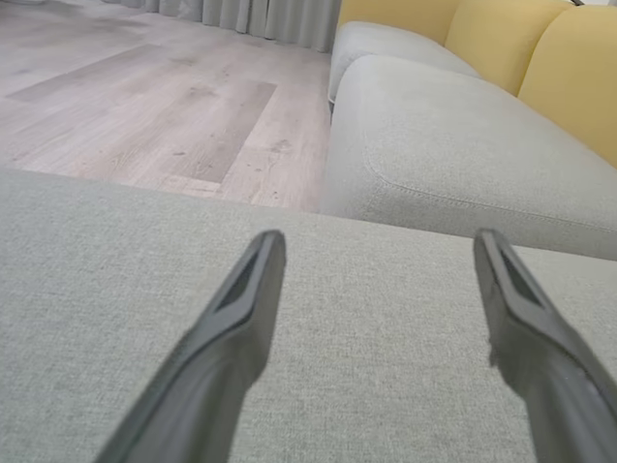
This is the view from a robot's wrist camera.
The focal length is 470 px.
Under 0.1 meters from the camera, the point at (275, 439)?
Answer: nope
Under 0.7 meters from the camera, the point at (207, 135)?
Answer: nope
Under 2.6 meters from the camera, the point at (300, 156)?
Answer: yep
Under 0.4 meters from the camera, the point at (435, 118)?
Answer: nope
